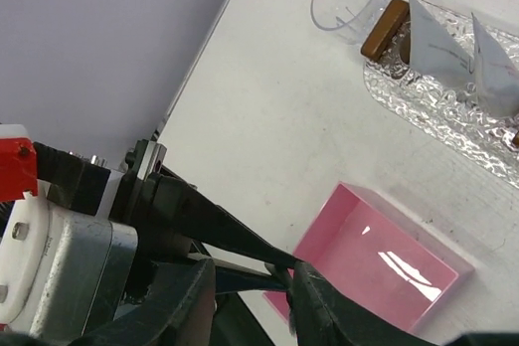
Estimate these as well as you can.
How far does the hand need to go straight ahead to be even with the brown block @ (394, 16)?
308 millimeters.
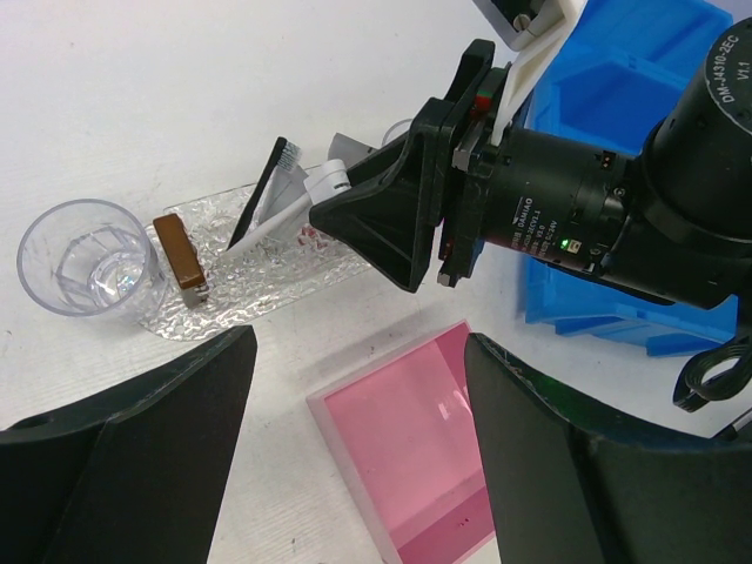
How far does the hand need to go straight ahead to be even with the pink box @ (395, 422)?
99 millimeters.
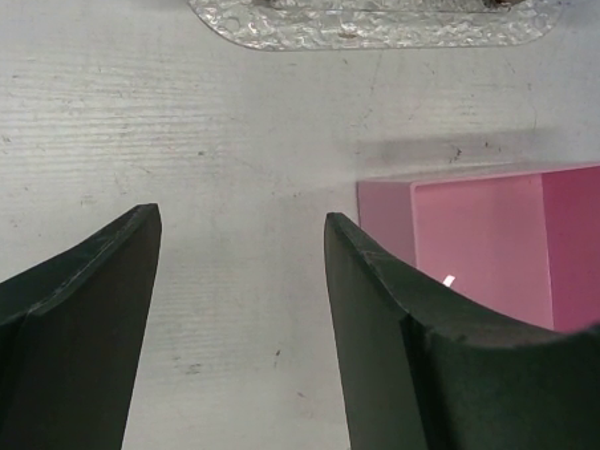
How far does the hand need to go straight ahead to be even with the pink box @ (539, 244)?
111 millimeters.
